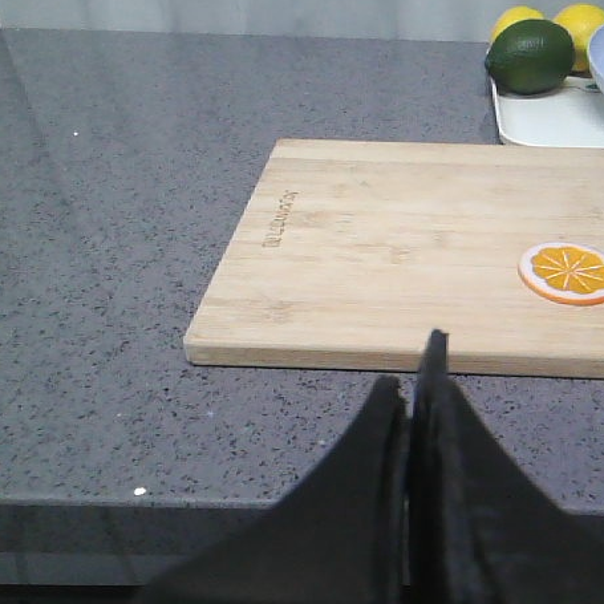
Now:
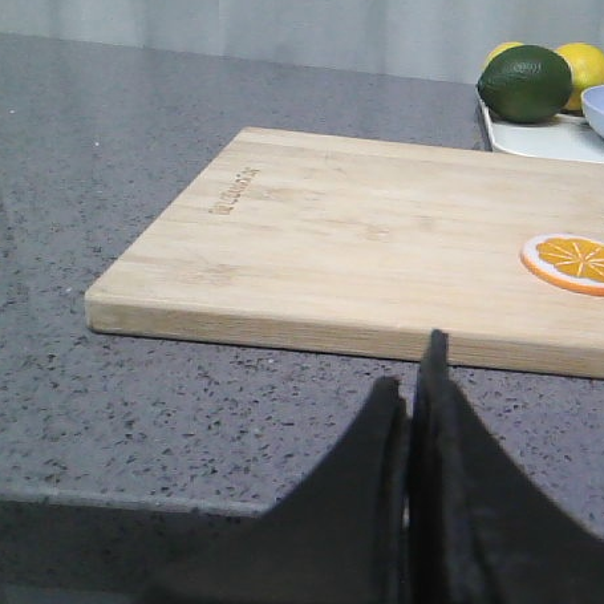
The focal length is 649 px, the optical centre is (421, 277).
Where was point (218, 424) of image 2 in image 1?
[295, 438]
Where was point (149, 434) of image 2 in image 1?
[248, 451]
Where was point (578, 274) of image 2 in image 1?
[564, 286]
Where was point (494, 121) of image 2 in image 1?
[503, 96]
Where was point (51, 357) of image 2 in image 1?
[166, 390]
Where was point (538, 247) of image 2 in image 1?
[532, 260]
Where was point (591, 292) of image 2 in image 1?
[574, 303]
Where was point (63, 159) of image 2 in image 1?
[131, 187]
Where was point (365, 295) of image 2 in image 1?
[393, 321]
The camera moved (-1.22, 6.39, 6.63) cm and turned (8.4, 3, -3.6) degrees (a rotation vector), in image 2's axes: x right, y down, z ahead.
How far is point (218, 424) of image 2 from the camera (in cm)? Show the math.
Match in image 1: (295, 438)
Lens distortion: small
Without the rotation = (295, 438) rotated by (-8.4, -3, 3.6) degrees = (239, 536)
Parallax in y = 536 - 424 = 112 px
Pixels from centre = 536 - 277 = 259 px
Depth = (focal length * move down - pixels from centre * move ahead) / parallax = (649 * 6.39 - 259 * 6.63) / 112 = (4147.11 - 1717.17) / 112 = 2429.94 / 112 = 21.7 cm
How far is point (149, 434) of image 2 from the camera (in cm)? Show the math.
Match in image 1: (248, 451)
Lens distortion: small
Without the rotation = (248, 451) rotated by (-8.4, -3, 3.6) degrees = (186, 548)
Parallax in y = 548 - 434 = 114 px
Pixels from centre = 548 - 277 = 271 px
Depth = (focal length * move down - pixels from centre * move ahead) / parallax = (649 * 6.39 - 271 * 6.63) / 114 = (4147.11 - 1796.73) / 114 = 2350.38 / 114 = 20.6 cm
